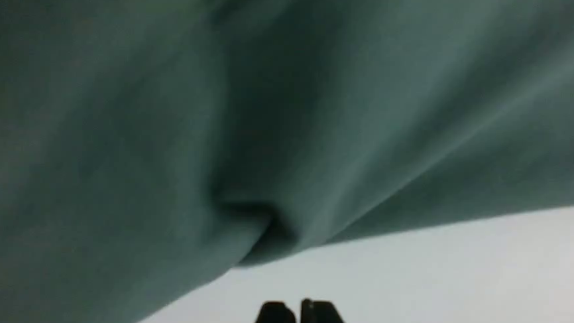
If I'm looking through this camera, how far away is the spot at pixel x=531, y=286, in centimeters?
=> About 23.6 cm
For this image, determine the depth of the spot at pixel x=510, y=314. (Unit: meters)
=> About 0.238 m
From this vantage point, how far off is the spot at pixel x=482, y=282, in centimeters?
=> About 22.9 cm
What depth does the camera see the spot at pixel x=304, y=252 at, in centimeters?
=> About 20.6 cm
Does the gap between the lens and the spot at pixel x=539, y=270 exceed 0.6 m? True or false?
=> False
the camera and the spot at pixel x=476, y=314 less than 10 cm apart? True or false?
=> False
